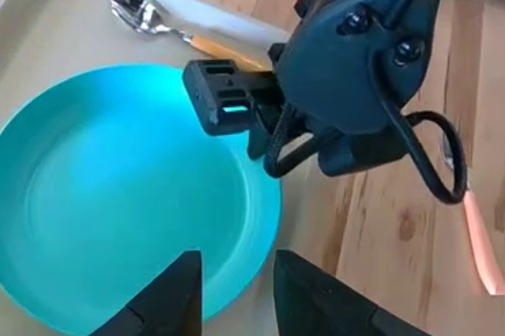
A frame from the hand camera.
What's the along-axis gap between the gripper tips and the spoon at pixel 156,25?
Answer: Close to 41.4 centimeters.
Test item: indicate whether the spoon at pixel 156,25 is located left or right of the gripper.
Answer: My answer: left.
